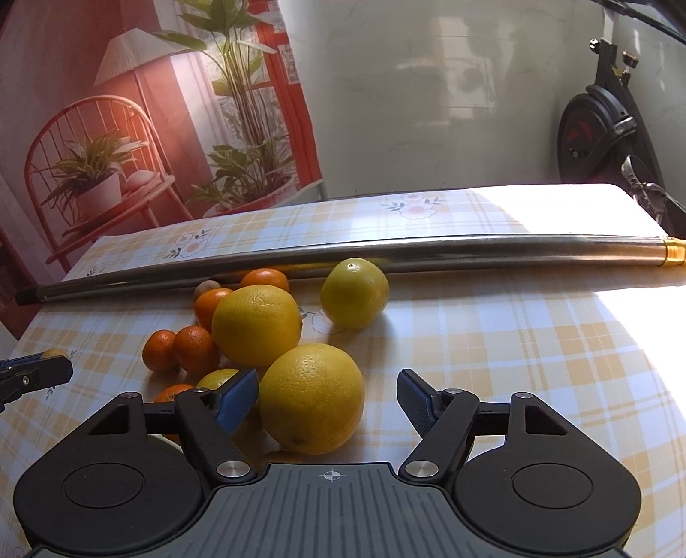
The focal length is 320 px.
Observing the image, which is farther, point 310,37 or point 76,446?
point 310,37

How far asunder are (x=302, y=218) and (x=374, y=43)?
1.015m

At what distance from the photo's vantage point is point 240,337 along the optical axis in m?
0.191

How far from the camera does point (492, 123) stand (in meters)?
1.034

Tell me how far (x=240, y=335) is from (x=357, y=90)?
3.885 feet

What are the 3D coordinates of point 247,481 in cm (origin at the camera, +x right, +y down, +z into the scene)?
(-1.6, 3.6, 5.4)

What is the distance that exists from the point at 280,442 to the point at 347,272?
0.111m

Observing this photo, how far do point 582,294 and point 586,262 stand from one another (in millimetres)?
34

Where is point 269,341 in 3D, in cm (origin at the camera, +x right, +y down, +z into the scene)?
(-3.6, 2.5, 18.9)

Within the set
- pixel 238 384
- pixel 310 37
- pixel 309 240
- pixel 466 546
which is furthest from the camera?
pixel 310 37

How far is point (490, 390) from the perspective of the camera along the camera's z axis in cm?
16.8

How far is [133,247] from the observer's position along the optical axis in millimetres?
421

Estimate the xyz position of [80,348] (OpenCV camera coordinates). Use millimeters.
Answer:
(-279, 55, 277)

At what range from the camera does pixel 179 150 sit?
77.5cm

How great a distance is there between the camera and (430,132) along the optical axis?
1.120 meters

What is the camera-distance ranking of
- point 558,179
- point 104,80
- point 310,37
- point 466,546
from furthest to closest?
point 558,179 > point 310,37 > point 104,80 > point 466,546

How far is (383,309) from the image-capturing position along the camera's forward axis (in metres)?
0.232

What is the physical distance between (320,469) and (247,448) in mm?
138

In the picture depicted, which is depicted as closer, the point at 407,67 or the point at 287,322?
the point at 287,322

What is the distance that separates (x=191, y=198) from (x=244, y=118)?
0.958 ft

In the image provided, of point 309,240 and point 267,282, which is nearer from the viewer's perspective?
point 267,282

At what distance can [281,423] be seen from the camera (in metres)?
0.141

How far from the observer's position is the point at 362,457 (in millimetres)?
160
